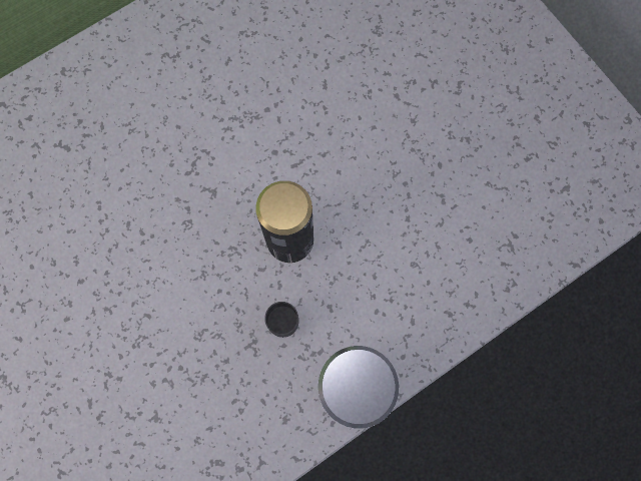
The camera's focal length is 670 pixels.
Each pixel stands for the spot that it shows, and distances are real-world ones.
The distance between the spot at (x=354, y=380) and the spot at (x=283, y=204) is 17.3 cm.
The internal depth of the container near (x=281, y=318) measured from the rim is 2.4 cm.
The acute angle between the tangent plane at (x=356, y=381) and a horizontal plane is 0°.
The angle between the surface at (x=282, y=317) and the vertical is 90°.
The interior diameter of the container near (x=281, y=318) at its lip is 3.3 cm.
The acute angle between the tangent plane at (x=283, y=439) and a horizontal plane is 0°.
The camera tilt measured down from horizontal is 76°.
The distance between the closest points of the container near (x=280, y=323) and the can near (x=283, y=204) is 4.7 cm.
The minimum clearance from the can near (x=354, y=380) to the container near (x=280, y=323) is 5.0 cm.
